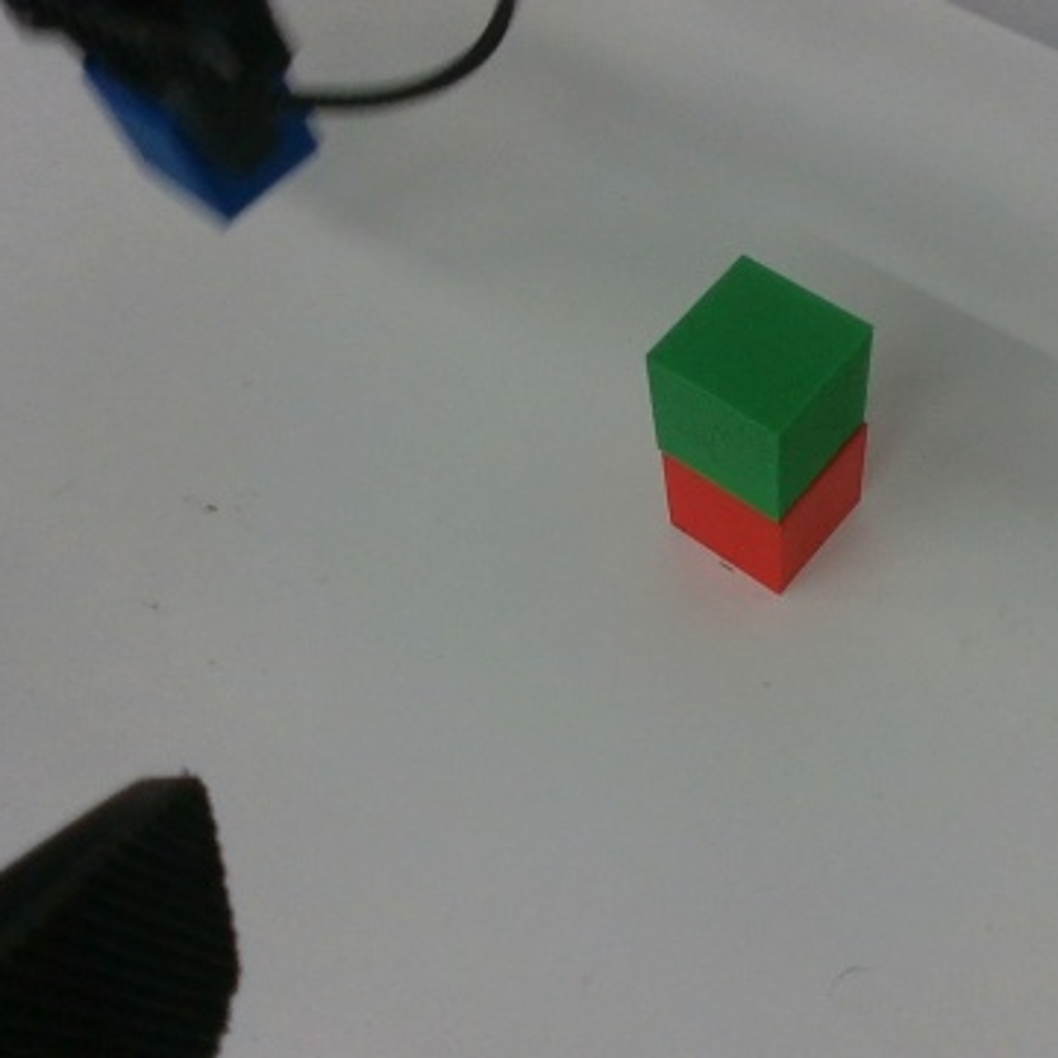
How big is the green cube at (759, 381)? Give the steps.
True size ~ 6.6 cm
Endpoints: (702, 472), (814, 295)
Size in the image = sqrt((814 - 702)**2 + (472 - 295)**2) = 209 px
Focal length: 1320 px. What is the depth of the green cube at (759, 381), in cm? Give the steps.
Depth = focal length * true size / size in the image = 1320 * 6.6 / 209 = 41.7 cm
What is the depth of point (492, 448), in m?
0.50
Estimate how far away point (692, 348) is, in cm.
40.0
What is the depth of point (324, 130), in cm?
58.5
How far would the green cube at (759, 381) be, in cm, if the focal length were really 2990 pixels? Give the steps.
Depth = focal length * true size / size in the image = 2990 * 6.6 / 209 = 94.4 cm
